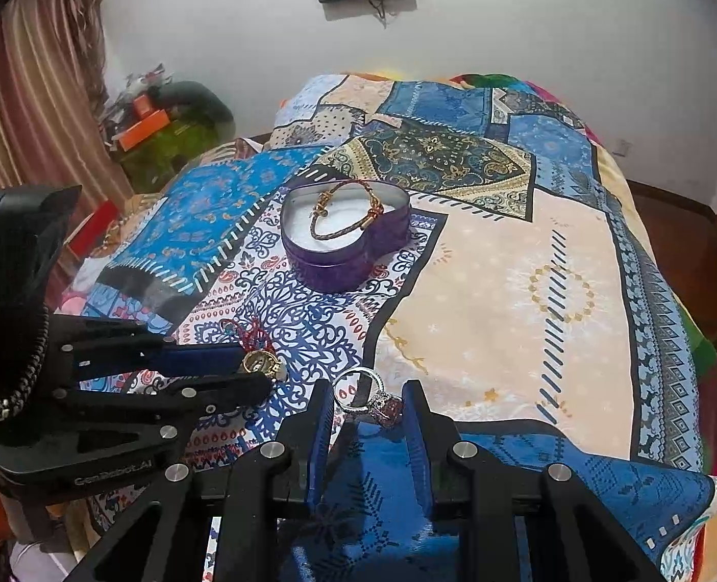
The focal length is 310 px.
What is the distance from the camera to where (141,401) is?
0.322ft

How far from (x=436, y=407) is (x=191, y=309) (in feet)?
0.66

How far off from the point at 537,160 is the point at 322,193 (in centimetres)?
26.3

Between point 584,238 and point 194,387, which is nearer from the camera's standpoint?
point 194,387

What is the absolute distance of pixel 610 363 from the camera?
0.15 metres

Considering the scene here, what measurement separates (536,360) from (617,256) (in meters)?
0.16

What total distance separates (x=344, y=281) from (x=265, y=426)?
10.2cm

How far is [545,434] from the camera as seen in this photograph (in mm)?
96

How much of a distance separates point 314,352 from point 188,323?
0.12m

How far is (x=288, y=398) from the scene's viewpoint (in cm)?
15.3

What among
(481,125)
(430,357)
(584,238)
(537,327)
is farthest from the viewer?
(481,125)

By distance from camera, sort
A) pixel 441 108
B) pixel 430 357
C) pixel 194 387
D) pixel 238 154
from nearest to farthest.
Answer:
pixel 194 387 < pixel 430 357 < pixel 441 108 < pixel 238 154

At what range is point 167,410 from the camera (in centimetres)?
10.3

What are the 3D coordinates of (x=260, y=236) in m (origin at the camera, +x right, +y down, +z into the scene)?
(-0.088, -0.050, 0.273)

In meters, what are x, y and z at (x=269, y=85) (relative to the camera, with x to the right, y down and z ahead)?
(-0.464, -1.089, 1.357)

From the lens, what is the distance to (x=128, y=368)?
0.13 meters

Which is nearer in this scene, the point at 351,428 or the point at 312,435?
the point at 312,435

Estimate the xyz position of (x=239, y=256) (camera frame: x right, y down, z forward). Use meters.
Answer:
(-0.105, -0.031, 0.266)

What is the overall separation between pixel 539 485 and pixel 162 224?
1.410ft

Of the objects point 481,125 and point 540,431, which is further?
point 481,125

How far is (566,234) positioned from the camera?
23.5cm

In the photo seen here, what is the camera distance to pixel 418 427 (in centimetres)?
8.7

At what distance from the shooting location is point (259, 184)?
354mm
